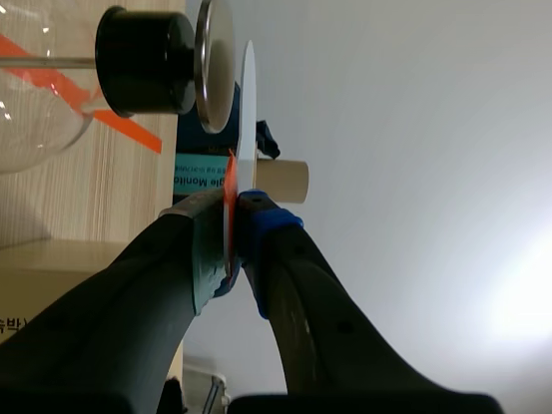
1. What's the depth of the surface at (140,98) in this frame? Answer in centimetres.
13.5
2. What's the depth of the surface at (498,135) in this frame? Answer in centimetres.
108.8
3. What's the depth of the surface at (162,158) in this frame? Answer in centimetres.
52.5
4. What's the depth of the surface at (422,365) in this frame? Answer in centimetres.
196.7
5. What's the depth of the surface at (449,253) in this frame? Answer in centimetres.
141.5
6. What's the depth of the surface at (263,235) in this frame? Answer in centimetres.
10.0
